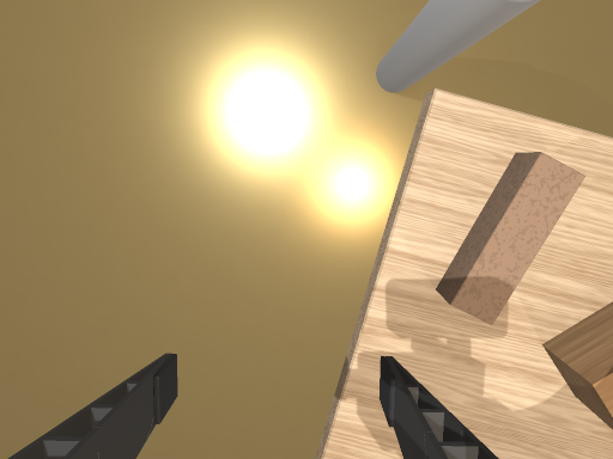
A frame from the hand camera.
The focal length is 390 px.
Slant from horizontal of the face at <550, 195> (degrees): 0 degrees
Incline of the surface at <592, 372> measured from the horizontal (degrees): 90 degrees
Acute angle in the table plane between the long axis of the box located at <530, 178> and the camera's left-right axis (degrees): 63 degrees
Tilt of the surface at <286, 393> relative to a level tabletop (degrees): 0 degrees
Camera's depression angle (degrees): 79 degrees
